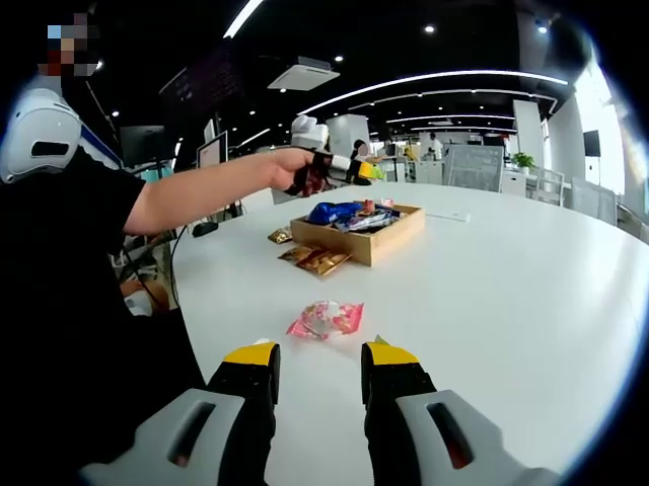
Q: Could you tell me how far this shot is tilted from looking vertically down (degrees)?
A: 69
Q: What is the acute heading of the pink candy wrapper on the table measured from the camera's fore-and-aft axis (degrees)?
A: 88
